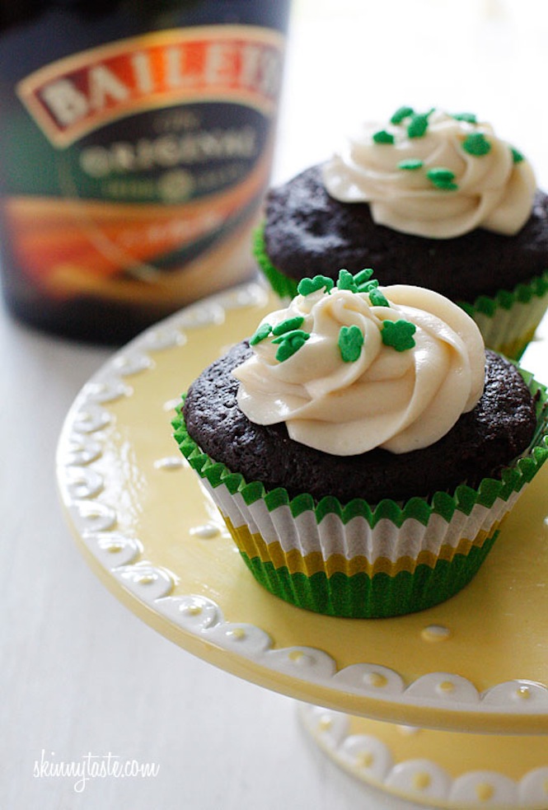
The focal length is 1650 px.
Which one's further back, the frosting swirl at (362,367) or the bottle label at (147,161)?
bottle label

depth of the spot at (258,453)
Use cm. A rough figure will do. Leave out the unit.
33

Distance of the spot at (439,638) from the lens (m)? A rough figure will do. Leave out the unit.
0.33

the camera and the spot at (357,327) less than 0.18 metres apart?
No.

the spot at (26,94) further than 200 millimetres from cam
Yes.

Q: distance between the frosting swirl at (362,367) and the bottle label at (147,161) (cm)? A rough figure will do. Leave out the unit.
15

